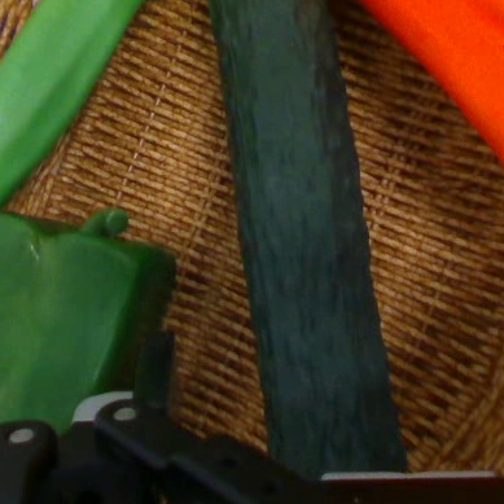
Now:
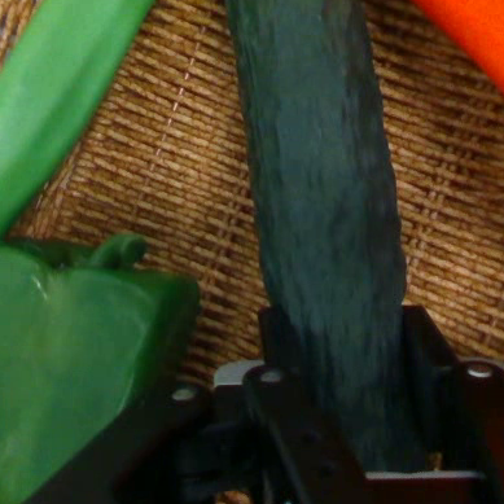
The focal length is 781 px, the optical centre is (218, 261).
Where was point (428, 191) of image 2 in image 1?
[380, 178]
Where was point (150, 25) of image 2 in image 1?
[137, 29]
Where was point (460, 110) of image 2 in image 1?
[409, 108]
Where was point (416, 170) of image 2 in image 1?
[370, 160]
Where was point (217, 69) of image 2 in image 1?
[195, 68]
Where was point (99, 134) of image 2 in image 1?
[87, 125]
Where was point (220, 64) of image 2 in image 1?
[199, 64]
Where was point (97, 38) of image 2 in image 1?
[89, 35]
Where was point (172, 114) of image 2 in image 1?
[155, 108]
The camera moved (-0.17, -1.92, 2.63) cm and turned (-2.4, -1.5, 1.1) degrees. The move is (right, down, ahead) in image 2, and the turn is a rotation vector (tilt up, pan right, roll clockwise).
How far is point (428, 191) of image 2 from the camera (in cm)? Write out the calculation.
Same point in image 1: (380, 178)
Lens distortion: small
Corrected for the turn = (380, 178) rotated by (2.4, 1.5, -1.1) degrees = (400, 141)
Shift in y = 141 - 191 = -50 px
Pixels from centre = 141 - 261 = -120 px
Depth = (focal length * move down - pixels from centre * move ahead) / shift = (781 * (-1.92) - (-120) * 2.63) / (-50) = (-1499.52 - (-315.6)) / (-50) = -1183.92 / (-50) = 23.7 cm
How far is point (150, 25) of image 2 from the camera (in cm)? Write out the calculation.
Same point in image 1: (137, 29)
Lens distortion: small
Corrected for the turn = (137, 29) rotated by (2.4, 1.5, -1.1) degrees = (152, -5)
Shift in y = -5 - 25 = -30 px
Pixels from centre = -5 - 261 = -266 px
Depth = (focal length * move down - pixels from centre * move ahead) / shift = (781 * (-1.92) - (-266) * 2.63) / (-30) = (-1499.52 - (-699.58)) / (-30) = -799.94 / (-30) = 26.7 cm
